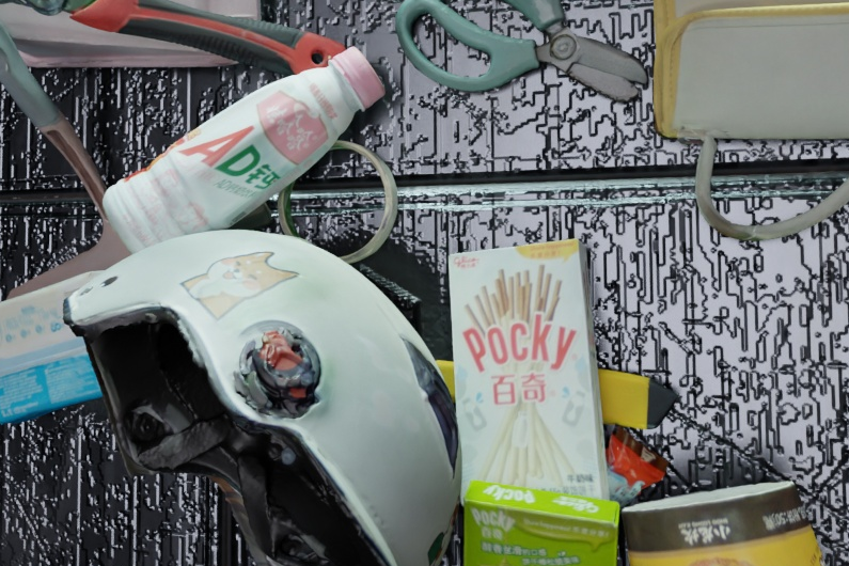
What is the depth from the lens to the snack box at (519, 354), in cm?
59.5
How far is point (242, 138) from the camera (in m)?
0.620
